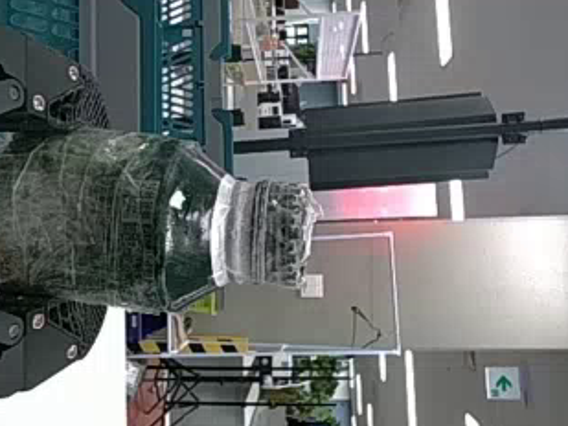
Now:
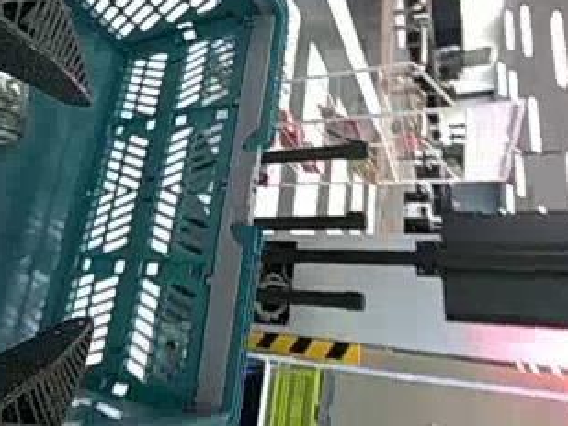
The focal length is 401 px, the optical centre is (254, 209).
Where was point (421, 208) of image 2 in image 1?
[273, 107]
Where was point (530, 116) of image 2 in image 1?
[362, 20]
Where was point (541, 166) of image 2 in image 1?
[367, 65]
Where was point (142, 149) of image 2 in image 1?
hidden
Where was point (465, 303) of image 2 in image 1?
[323, 175]
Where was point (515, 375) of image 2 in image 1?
[354, 227]
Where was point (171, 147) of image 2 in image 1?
hidden
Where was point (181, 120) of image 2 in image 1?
hidden
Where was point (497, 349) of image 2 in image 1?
[342, 211]
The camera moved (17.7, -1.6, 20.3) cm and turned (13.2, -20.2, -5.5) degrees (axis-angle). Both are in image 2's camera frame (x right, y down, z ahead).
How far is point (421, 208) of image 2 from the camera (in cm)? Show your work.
Same point in image 1: (273, 107)
Lens distortion: small
Without the rotation = (273, 107) rotated by (-13.2, 20.2, 5.5) degrees = (427, 207)
Shift in x = 427 − 421 = 6 px, too small to triangulate
Depth by eye ≈ 836.0 cm
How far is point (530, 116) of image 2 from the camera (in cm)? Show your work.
Same point in image 1: (362, 20)
Lens distortion: small
Without the rotation = (362, 20) rotated by (-13.2, 20.2, 5.5) degrees = (537, 120)
Shift in x = 537 − 530 = 7 px, too small to triangulate
Depth by eye ≈ 591.6 cm
